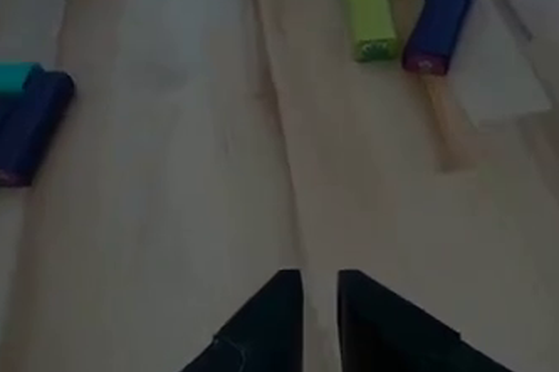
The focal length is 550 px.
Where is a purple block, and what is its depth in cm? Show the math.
Location: (449, 0)
Edges: (420, 14), (461, 28)
Size in the image = sqrt((461 - 420)^2 + (28 - 14)^2) = 43 px
True size ≈ 2.4 cm
Depth = focal length * true size / size in the image = 550 * 2.4 / 43 = 30.7 cm
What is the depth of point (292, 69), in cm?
30.9
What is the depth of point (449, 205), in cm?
24.2
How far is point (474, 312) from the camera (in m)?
0.212
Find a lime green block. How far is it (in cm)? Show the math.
Location: (373, 34)
Edges: (349, 15), (390, 8)
Size in the image = sqrt((390 - 349)^2 + (15 - 8)^2) = 42 px
True size ≈ 2.4 cm
Depth = focal length * true size / size in the image = 550 * 2.4 / 42 = 31.4 cm
